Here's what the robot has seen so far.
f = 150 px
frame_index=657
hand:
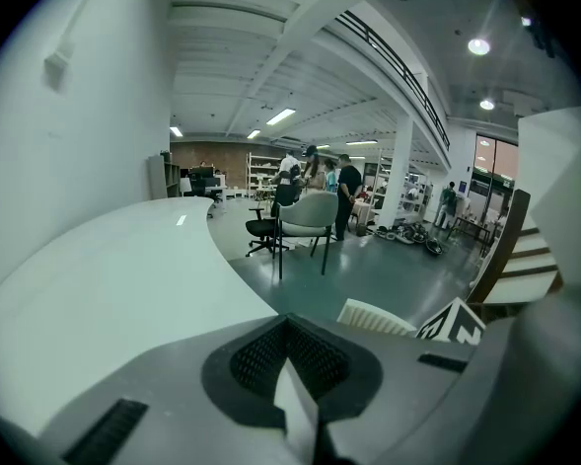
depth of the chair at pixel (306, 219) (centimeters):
108.1
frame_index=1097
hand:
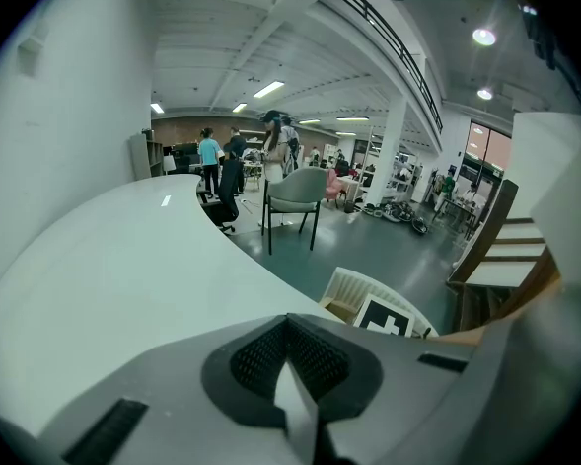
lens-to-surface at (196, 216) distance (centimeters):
24.7
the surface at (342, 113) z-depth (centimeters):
424.6
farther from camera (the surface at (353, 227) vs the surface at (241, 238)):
surface at (353, 227)
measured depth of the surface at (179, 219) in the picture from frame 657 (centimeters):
34.5
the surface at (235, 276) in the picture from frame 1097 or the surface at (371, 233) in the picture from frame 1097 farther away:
surface at (371, 233) in the picture from frame 1097
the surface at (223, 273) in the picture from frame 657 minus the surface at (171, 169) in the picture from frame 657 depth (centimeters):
-102.9
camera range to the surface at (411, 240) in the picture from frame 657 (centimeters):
248.6
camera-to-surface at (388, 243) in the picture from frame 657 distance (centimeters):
243.6
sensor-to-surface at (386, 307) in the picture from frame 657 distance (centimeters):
107.6
